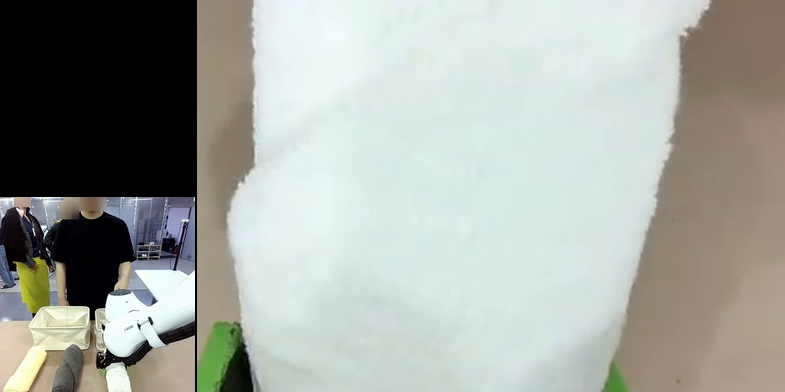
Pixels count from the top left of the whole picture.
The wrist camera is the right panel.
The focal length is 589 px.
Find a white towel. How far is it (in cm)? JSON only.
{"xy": [448, 186], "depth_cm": 7.8}
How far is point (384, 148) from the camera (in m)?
0.077
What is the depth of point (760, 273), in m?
0.180
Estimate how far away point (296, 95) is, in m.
0.081
